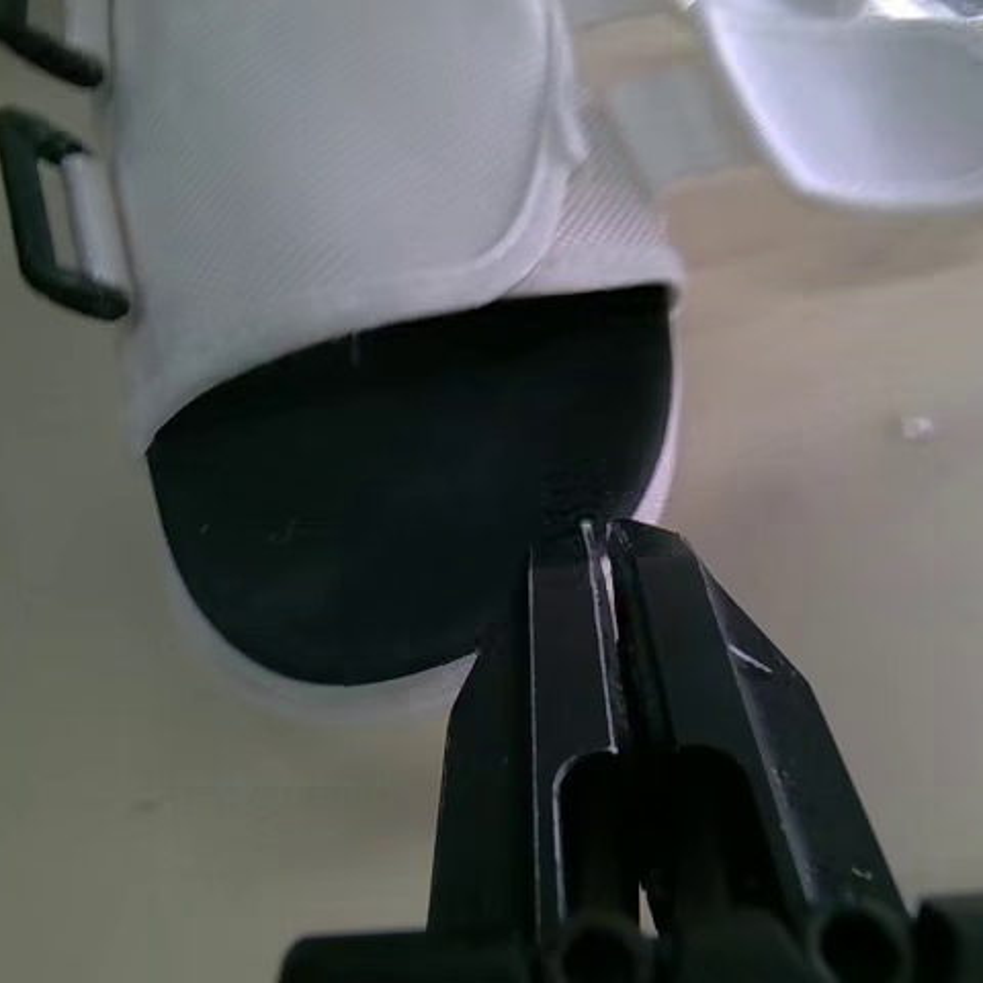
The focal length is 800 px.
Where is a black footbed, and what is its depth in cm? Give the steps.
Pixel: (343, 574)
Edges: (174, 557), (663, 434)
Size in the image = √((663 - 174)² + (557 - 434)²) = 504 px
Real size ≈ 7.4 cm
Distance from the camera = focal length × real size / size in the image = 800 × 7.4 / 504 = 11.7 cm
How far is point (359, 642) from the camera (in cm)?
10.4
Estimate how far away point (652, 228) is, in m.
0.131
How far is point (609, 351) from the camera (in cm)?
12.8
